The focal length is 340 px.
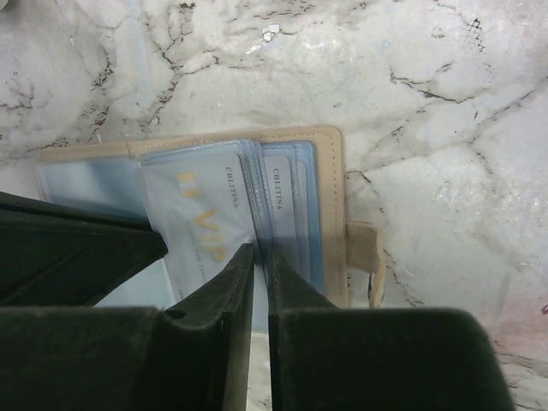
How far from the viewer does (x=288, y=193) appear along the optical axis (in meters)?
0.14

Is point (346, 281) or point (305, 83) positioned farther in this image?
point (346, 281)

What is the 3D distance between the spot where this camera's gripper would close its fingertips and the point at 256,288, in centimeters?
1.9

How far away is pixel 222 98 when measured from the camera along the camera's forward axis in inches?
5.72

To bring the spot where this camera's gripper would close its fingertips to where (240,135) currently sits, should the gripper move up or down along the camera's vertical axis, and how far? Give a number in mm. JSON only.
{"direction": "up", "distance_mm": 51}

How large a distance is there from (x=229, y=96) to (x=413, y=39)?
74mm

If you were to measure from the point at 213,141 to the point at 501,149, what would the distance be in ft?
0.37

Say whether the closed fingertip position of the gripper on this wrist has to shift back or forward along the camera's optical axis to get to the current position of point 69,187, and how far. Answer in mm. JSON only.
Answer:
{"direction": "forward", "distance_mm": 35}

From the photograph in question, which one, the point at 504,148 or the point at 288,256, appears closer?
the point at 504,148

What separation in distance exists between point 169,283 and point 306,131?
0.11m

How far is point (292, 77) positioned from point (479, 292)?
0.386ft

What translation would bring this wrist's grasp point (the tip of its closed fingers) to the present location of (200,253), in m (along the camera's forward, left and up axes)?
(0.013, 0.030, -0.002)

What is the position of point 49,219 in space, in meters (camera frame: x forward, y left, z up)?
(0.133, 0.091, -0.005)

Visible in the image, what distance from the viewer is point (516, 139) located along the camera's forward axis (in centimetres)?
11.8

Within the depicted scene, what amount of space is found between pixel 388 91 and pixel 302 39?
0.04 metres

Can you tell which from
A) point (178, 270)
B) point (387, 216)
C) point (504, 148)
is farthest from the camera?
point (178, 270)

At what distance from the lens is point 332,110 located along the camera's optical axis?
0.13 m

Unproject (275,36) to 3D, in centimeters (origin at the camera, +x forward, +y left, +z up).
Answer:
(13.1, 0.0, 6.7)

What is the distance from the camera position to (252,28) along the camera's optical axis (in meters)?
0.13

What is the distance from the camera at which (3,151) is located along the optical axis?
19.4 cm

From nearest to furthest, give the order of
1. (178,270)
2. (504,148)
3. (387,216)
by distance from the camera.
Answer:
1. (504,148)
2. (387,216)
3. (178,270)

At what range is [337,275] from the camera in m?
0.15

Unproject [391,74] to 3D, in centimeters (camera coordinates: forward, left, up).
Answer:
(12.3, -4.3, 4.9)

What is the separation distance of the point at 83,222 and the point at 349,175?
0.12 m

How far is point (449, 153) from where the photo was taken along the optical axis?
4.95 inches

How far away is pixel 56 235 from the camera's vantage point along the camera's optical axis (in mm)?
130

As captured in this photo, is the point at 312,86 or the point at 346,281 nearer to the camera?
the point at 312,86
